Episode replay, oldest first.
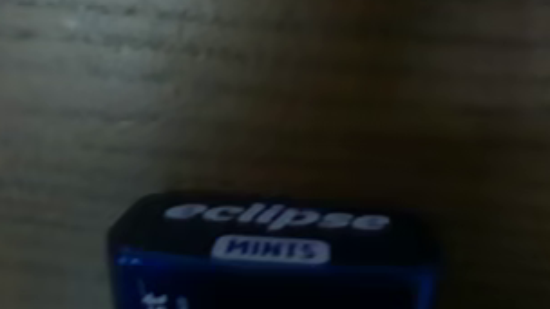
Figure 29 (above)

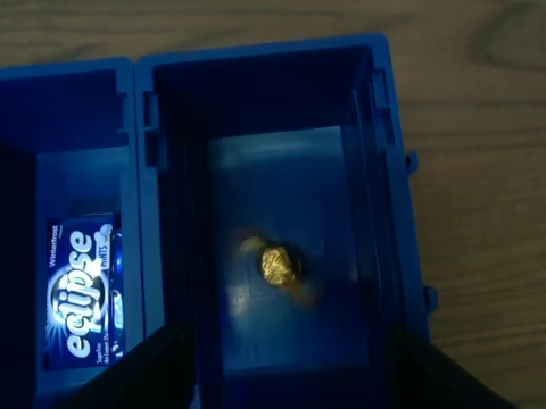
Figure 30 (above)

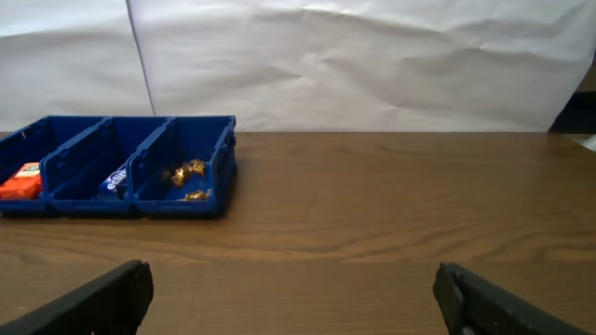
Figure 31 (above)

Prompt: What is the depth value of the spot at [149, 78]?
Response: about 54.3 centimeters

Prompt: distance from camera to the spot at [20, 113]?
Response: about 59.1 centimeters

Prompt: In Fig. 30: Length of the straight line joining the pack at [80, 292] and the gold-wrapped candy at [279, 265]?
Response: about 9.9 centimeters

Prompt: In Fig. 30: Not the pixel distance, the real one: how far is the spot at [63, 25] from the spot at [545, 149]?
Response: about 31.3 centimeters

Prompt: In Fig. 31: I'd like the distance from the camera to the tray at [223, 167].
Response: about 39.5 centimeters

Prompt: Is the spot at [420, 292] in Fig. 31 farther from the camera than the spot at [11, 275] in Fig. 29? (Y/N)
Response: Y

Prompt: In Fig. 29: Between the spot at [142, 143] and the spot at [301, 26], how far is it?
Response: about 2.7 centimeters

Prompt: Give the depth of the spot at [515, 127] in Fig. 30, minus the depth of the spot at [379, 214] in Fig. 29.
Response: 14.5 centimeters

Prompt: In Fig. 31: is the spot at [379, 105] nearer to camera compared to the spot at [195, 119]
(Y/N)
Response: N

